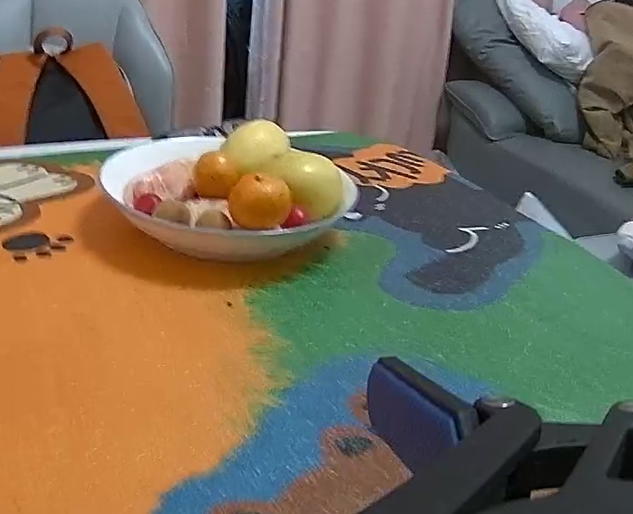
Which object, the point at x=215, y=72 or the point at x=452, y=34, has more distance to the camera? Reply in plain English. Farther: the point at x=452, y=34
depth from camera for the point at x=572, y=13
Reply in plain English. The depth is 230 centimetres.
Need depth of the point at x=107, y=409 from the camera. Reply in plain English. Around 29 centimetres.
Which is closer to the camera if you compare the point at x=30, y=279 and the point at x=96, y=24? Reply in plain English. The point at x=30, y=279 is closer to the camera.
